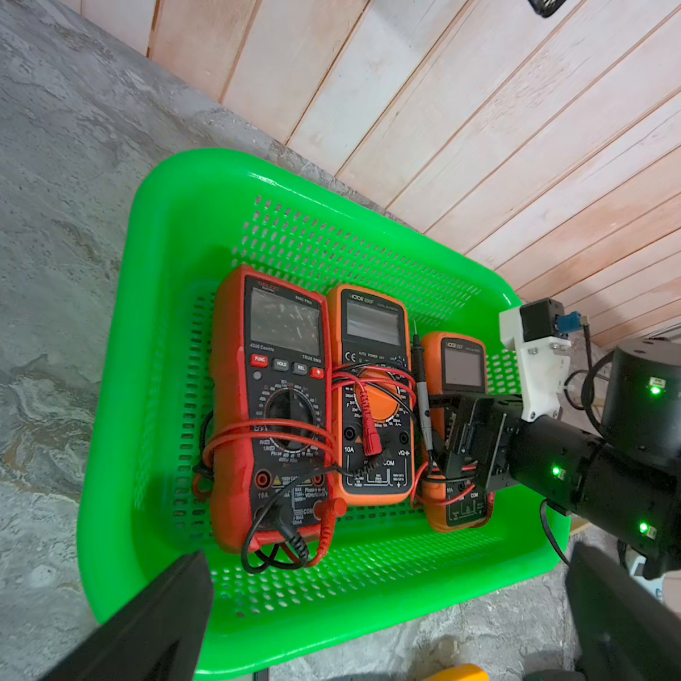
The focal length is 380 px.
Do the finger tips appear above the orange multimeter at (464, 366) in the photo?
no
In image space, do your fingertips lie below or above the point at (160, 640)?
above
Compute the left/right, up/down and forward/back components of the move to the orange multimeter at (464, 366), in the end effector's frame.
right: 74 millimetres, down: 96 millimetres, forward: 262 millimetres
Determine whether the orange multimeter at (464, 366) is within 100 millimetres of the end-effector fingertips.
no
